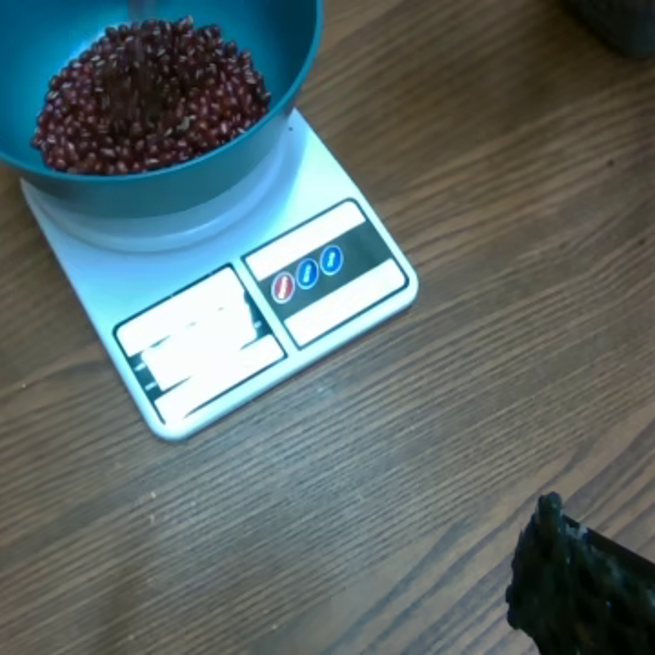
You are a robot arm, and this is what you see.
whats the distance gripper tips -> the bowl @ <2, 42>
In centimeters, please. 28.1 centimeters
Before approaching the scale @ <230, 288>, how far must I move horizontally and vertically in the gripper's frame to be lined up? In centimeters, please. 0.8 centimeters left, 3.9 centimeters down
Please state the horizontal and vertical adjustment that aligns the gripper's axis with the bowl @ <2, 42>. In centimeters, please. 11.7 centimeters left, 7.2 centimeters up
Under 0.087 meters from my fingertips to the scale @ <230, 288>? No
